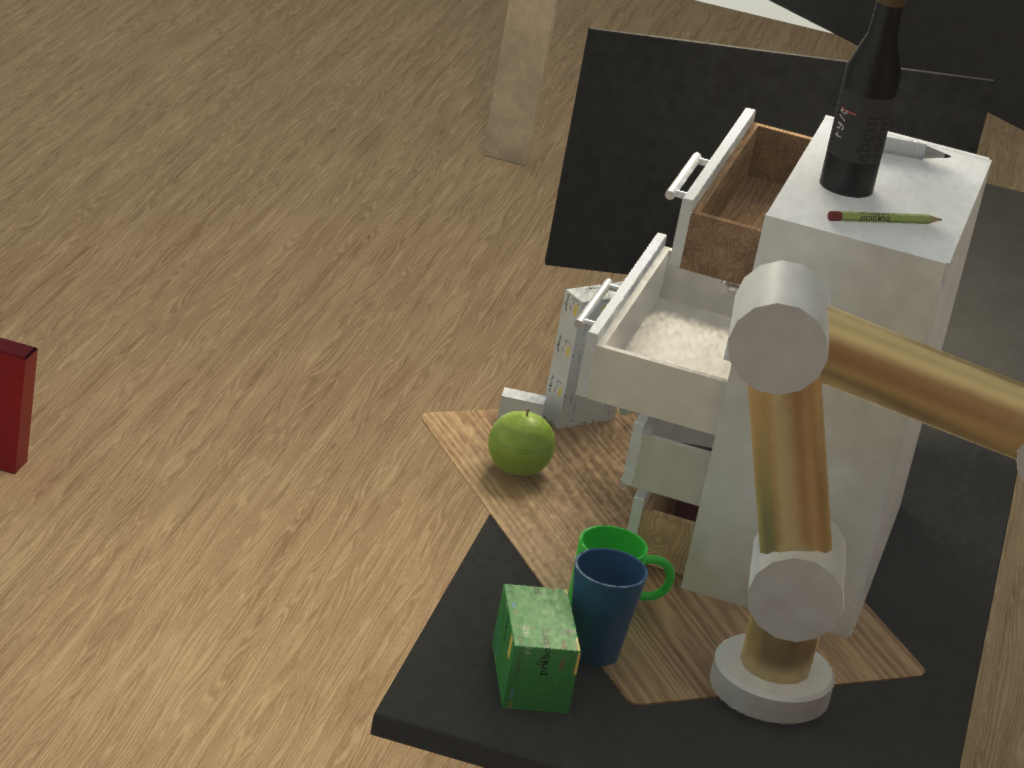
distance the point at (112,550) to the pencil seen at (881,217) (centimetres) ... 195
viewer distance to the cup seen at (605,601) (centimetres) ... 281
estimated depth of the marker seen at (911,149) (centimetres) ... 303
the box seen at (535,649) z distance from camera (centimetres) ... 273
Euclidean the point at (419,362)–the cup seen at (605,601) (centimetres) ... 245
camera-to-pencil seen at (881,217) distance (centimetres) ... 285
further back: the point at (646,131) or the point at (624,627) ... point at (646,131)
